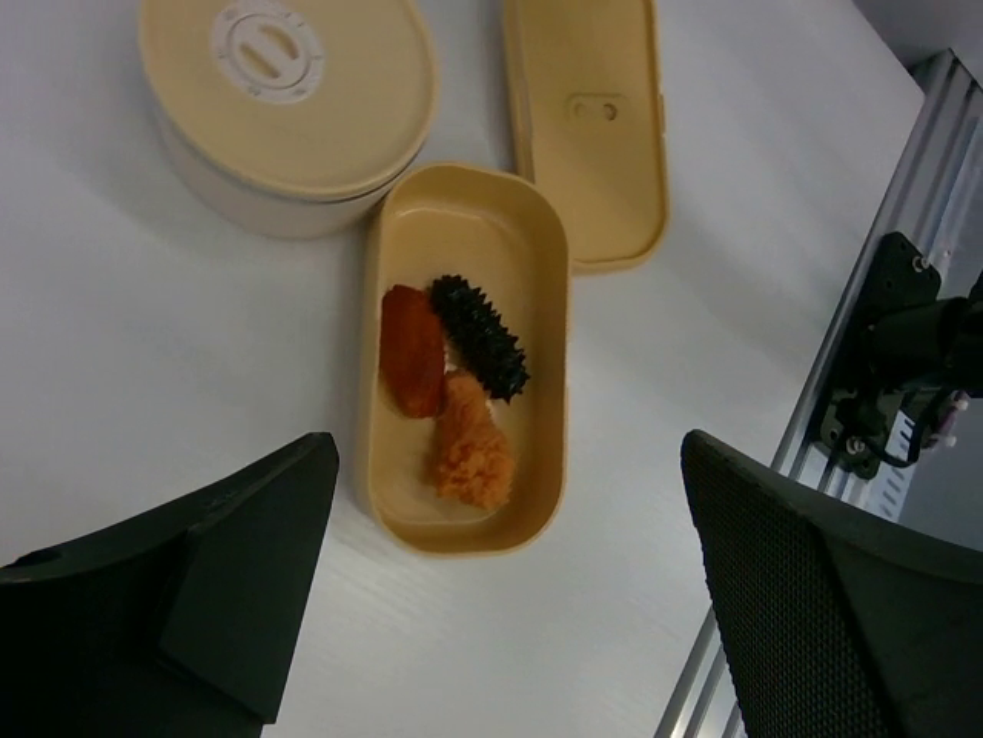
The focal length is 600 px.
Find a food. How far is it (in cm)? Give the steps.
Location: (410, 342)
Opposite edges: (412, 288), (412, 417)
Apparent size = 417 - 288 = 129 px
Actual size ≈ 6.4 cm
Distance = focal length · actual size / apparent size = 600 · 6.4 / 129 = 29.8 cm
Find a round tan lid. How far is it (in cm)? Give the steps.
Location: (304, 96)
Opposite edges: (158, 99), (435, 99)
Apparent size = 435 - 158 = 277 px
Actual size ≈ 10.6 cm
Distance = focal length · actual size / apparent size = 600 · 10.6 / 277 = 23.0 cm
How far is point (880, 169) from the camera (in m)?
0.499
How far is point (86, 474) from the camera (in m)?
0.253
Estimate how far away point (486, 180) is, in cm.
30.5
